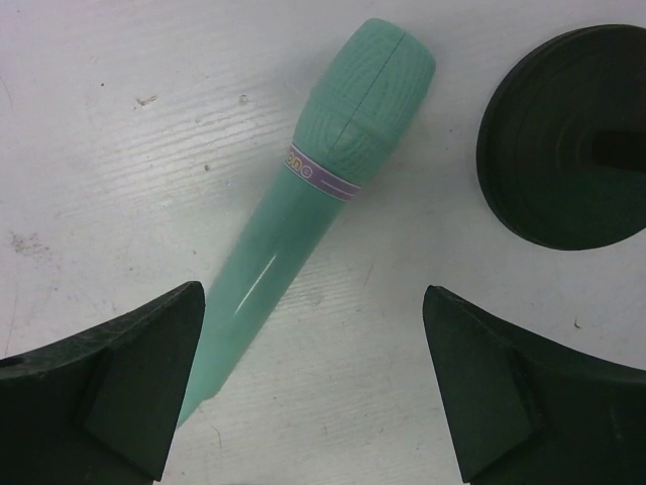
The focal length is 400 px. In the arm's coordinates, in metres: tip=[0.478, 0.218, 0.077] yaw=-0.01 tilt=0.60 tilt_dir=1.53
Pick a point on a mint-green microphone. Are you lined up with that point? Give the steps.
Mint-green microphone: pixel (273, 263)
Going straight down, the gripper lands at: (312, 256)
Gap right in the picture ≈ -0.019 m
Gap up in the picture ≈ -0.001 m
Picture right, in the arm's axes = (cos(yaw), sin(yaw)) = (cos(-0.01), sin(-0.01)) = (1.000, -0.010)
Picture up, in the arm's axes = (-sin(yaw), cos(yaw)) = (0.010, 1.000)
Move = gap right × picture right + gap up × picture up = -0.019 × (1.000, -0.010) + (-0.001) × (0.010, 1.000) = (-0.019, -0.001) m
Target = tip + move = (0.478, 0.218) + (-0.019, -0.001) = (0.459, 0.217) m
Distance to move = √((-0.019)² + (-0.001)²) = 0.019 m
Lined up (within 0.02 m)? 0.019 < 0.02, so yes
